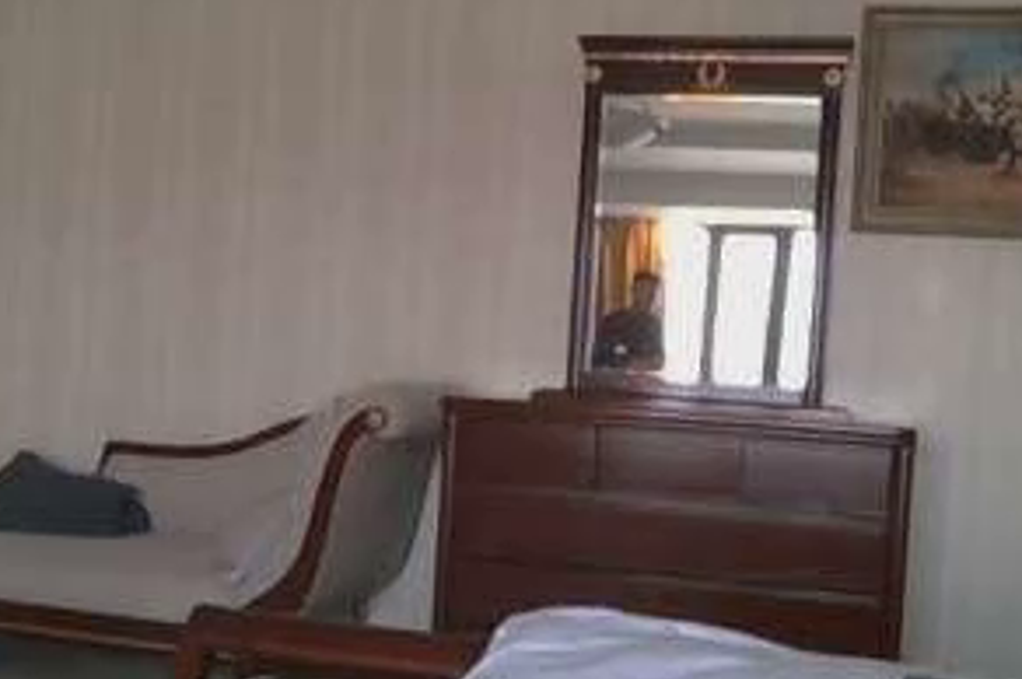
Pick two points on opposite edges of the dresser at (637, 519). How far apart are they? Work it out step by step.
Physical size ≈ 110.8 cm
Opposite edges: (443, 507), (904, 537)
Size in pixels = √((904 - 443)² + (537 - 507)²) = 462 px
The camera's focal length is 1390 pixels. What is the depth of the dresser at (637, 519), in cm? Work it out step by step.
Depth = focal length · physical size / size in pixels = 1390 · 110.8 / 462 = 333.4 cm
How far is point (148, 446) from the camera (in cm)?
408.5
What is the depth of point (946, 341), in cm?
361.6
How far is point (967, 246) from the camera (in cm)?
360.0
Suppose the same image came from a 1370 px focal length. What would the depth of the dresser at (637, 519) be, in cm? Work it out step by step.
Depth = focal length · physical size / size in pixels = 1370 · 110.8 / 462 = 328.6 cm
